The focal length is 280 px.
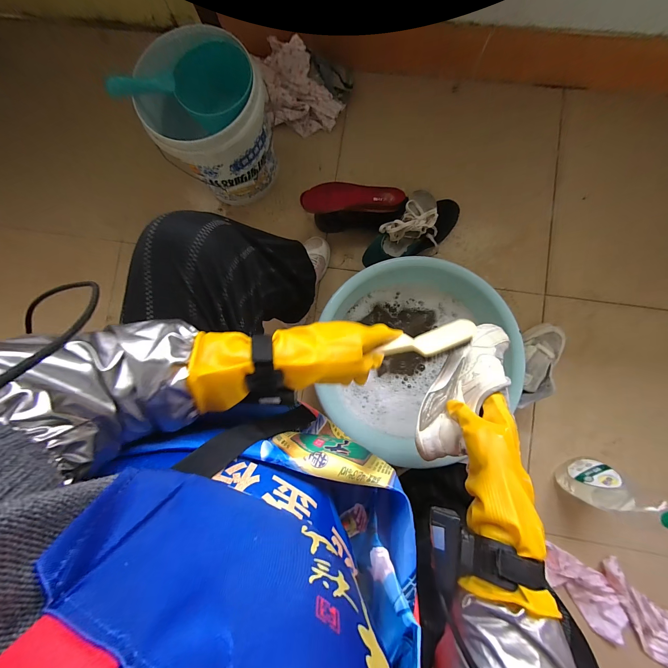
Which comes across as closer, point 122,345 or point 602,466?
point 122,345

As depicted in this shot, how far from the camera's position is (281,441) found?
315 mm

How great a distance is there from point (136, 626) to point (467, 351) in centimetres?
45.4

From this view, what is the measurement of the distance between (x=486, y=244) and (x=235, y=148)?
25.99 inches

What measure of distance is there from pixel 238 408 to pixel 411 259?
46.1 cm

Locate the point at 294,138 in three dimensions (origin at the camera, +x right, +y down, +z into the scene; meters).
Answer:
(-0.115, -0.572, 0.827)

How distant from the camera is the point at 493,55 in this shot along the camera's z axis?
73.1cm

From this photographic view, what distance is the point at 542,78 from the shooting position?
2.488 ft

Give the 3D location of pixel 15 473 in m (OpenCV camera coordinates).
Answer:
(-0.148, 0.065, 0.131)

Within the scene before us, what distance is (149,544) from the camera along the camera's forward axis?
0.136m

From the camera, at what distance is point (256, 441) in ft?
0.964

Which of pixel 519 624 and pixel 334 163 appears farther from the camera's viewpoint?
pixel 334 163

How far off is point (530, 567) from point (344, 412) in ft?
1.450

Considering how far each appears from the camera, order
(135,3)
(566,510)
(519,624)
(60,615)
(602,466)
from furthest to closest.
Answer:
(135,3) > (566,510) > (602,466) > (519,624) > (60,615)

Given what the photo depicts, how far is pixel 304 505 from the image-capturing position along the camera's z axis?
0.265 meters

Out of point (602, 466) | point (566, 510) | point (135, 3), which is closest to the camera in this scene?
point (602, 466)

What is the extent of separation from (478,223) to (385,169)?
30.0 centimetres

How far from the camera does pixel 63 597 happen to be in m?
0.101

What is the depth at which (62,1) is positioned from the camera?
0.864m

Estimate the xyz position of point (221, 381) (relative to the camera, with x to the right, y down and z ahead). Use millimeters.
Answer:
(-103, 44, 260)

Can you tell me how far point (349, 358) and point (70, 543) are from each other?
0.783 ft

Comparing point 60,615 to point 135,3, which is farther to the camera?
point 135,3

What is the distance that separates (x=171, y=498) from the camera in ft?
0.546
